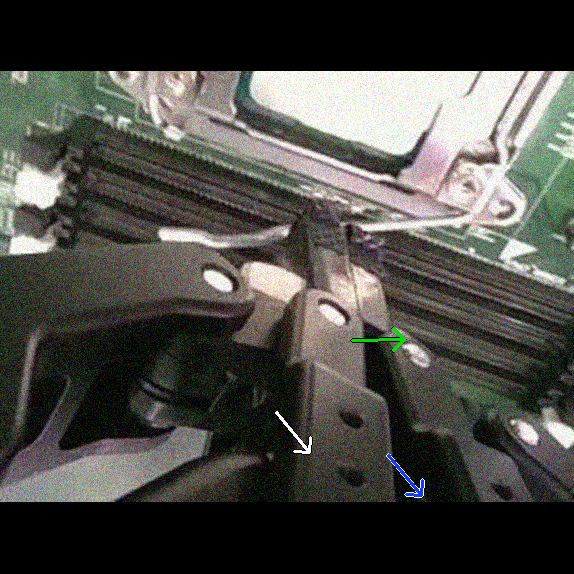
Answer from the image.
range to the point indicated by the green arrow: 128 mm
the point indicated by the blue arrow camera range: 98 mm
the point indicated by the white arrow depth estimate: 81 mm
